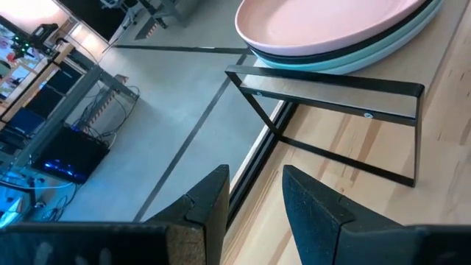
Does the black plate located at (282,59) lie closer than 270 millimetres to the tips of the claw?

yes

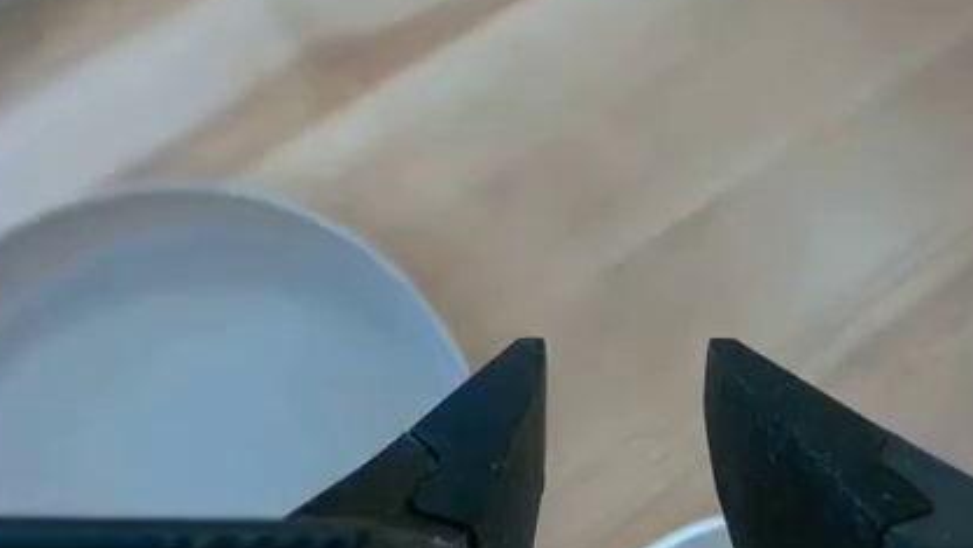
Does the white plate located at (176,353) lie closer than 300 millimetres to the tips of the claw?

yes

